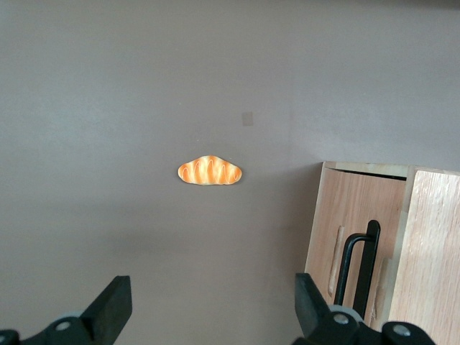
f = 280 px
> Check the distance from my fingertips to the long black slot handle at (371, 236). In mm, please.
Around 276 mm
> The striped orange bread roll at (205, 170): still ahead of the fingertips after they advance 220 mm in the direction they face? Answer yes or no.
Yes
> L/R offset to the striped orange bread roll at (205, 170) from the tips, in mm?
42 mm to the left
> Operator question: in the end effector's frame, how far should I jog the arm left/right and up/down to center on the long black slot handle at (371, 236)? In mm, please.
194 mm to the right, 58 mm down
